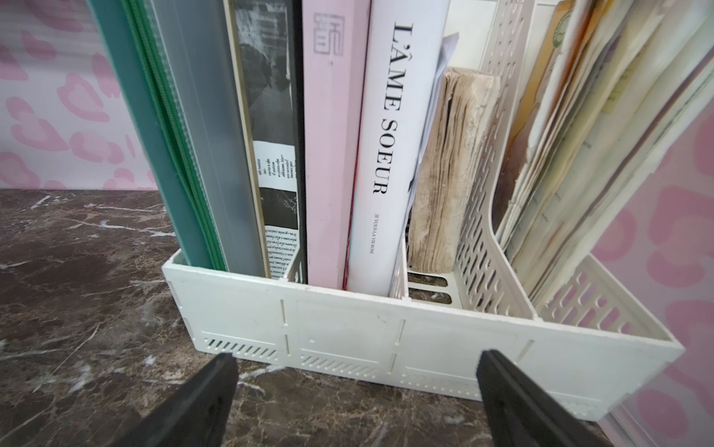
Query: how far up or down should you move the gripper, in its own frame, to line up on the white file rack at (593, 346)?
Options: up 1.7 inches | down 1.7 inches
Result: down 1.7 inches
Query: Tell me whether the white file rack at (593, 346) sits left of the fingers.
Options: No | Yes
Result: No
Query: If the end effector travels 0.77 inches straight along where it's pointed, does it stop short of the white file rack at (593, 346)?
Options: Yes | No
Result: Yes
